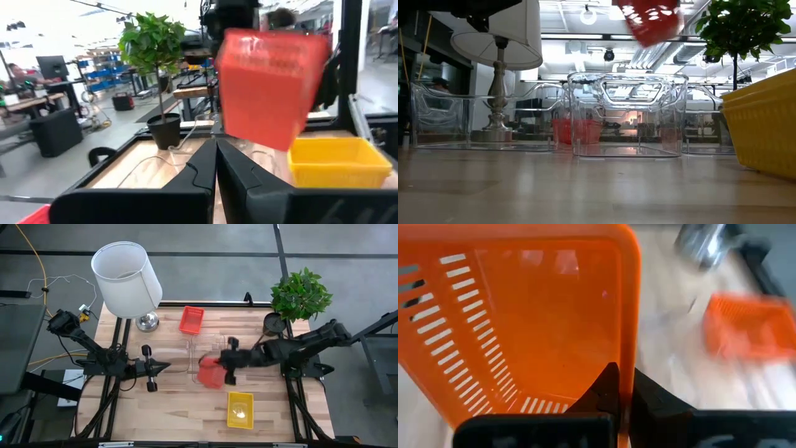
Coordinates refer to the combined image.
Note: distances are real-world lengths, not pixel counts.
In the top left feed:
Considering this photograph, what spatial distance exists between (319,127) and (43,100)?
13.789 ft

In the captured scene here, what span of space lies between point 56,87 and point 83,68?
0.999 m

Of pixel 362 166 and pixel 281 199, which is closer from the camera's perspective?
pixel 281 199

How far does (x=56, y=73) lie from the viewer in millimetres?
4096

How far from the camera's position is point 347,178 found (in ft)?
1.178

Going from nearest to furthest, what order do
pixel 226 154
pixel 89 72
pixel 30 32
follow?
1. pixel 226 154
2. pixel 30 32
3. pixel 89 72

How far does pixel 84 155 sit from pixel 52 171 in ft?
1.475

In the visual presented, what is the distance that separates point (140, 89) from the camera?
6099 millimetres

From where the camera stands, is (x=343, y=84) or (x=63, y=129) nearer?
(x=343, y=84)

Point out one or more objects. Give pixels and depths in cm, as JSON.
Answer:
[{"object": "monitor", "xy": [51, 66], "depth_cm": 401.4}]

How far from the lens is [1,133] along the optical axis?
3197 mm

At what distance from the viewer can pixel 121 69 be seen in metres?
5.452

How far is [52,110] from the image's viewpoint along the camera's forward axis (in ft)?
12.263

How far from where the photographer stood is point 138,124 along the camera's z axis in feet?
13.584

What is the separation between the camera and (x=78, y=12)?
15.277 feet

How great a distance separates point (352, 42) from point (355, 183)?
16.79 inches

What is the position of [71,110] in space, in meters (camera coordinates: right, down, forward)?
(-2.302, -0.061, 3.557)

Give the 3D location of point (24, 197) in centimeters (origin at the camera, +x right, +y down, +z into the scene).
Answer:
(-199.6, 95.3, 227.0)
